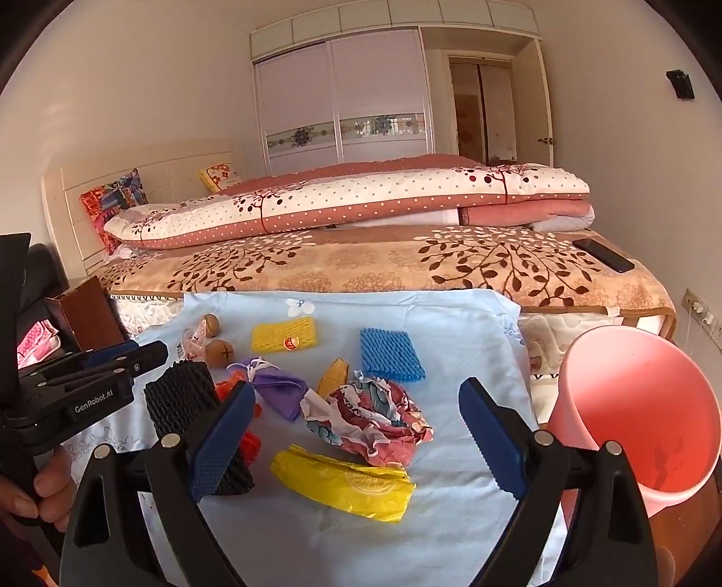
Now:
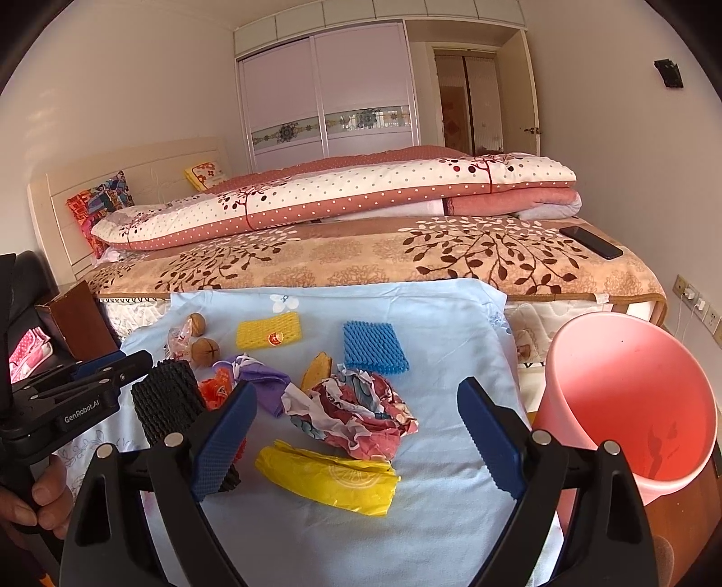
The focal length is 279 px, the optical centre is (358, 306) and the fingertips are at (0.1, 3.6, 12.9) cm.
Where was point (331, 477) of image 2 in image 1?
[347, 483]
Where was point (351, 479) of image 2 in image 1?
[367, 485]
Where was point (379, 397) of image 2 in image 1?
[395, 404]
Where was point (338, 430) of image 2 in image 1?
[357, 437]
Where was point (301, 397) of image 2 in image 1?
[320, 403]
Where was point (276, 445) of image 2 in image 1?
[292, 450]
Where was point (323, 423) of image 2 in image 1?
[343, 430]
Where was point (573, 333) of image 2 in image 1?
[585, 345]
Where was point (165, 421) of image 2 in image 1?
[179, 422]
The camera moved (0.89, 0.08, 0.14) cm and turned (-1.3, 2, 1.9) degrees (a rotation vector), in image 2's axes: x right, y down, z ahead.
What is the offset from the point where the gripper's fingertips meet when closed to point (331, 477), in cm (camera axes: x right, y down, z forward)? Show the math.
In image 1: (347, 483)
Lens distortion: too large to triangulate
Depth ≈ 14.9 cm
Right of the camera ≈ -1.7 cm
Down from the camera ≈ 10.6 cm
From the fingertips = (right, down, depth) − fingertips = (-1.7, 10.6, 14.9) − (0.1, 3.6, 12.9) = (-1.8, 7.0, 2.0) cm
Between the fingers? no
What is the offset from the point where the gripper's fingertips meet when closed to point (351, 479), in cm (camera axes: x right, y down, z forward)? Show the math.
In image 1: (367, 485)
Lens distortion: too large to triangulate
Depth ≈ 14.7 cm
Right of the camera ≈ -0.5 cm
Down from the camera ≈ 10.5 cm
From the fingertips = (right, down, depth) − fingertips = (-0.5, 10.5, 14.7) − (0.1, 3.6, 12.9) = (-0.6, 6.9, 1.8) cm
Between the fingers? no
